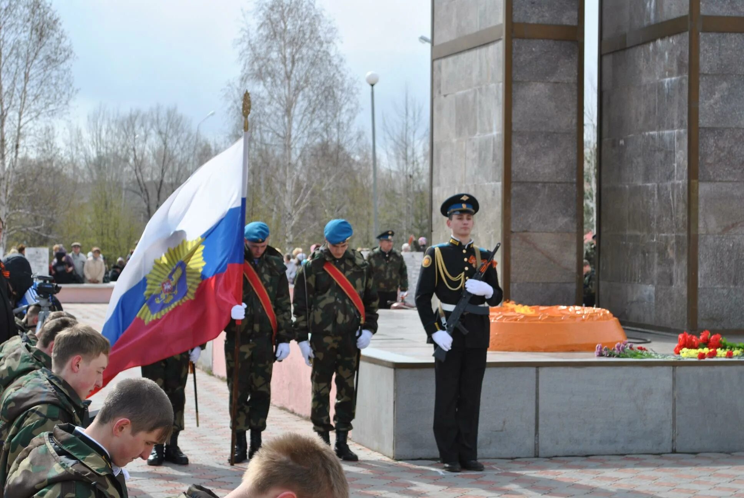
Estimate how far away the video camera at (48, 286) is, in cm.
1073.4
